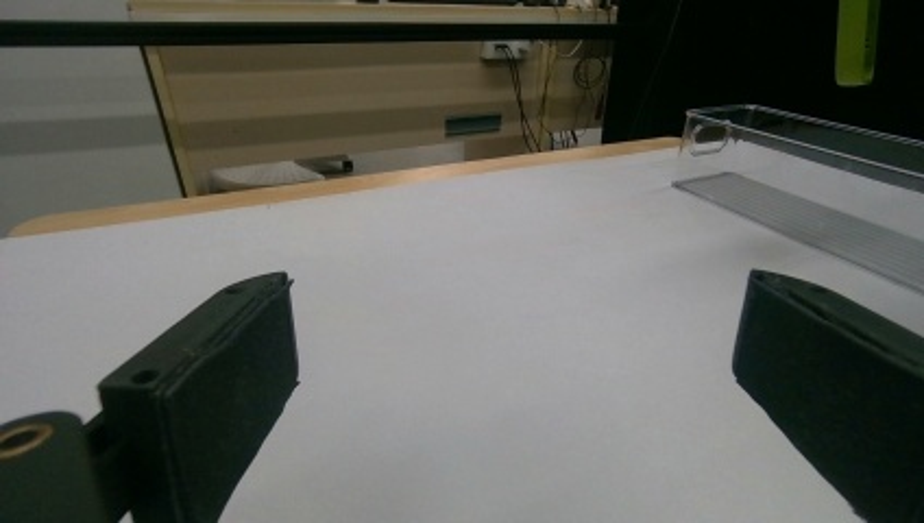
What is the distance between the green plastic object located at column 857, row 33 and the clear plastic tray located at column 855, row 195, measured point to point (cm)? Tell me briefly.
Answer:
~11.1 cm
